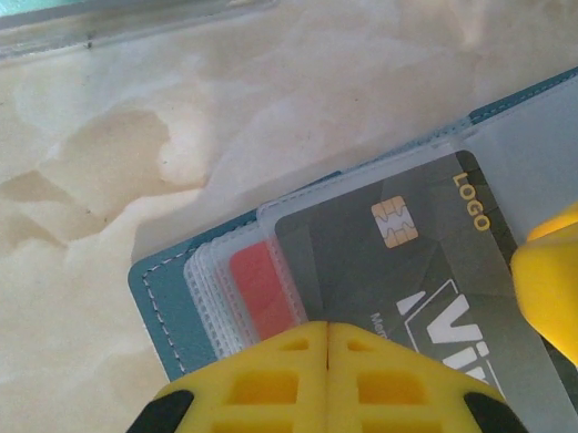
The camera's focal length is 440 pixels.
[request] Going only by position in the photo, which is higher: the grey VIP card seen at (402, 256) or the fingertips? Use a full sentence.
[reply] The grey VIP card seen at (402, 256) is higher in the photo.
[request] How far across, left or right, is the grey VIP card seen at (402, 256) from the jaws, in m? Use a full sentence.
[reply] Seen from the wrist camera, the grey VIP card seen at (402, 256) is offset from the fingertips by 0.018 m to the right.
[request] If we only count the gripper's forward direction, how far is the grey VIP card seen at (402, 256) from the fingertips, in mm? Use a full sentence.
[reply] Projected onto the approach axis, the distance from the fingertips to the grey VIP card seen at (402, 256) comes to 17 mm.
